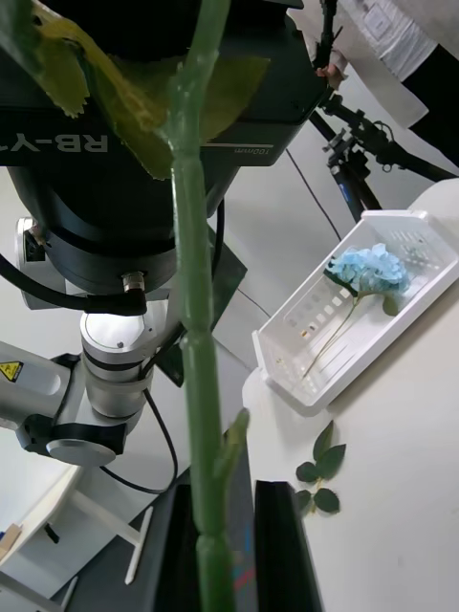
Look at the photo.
Need depth of the person located at (421, 48) from the camera.
=> About 1.2 m
Pixel (123, 572) farther than pixel (364, 248) by?
=> About 1.8 m
For this image, is pixel (264, 344) less than 0.4 m away from the camera?
=> No
Which is further off, pixel (22, 528) or pixel (380, 468)?
=> Pixel (22, 528)
How far is pixel (142, 464) from me, looking through this camera?
=> About 2.8 m
Pixel (100, 536) — depth?
=> About 3.1 m
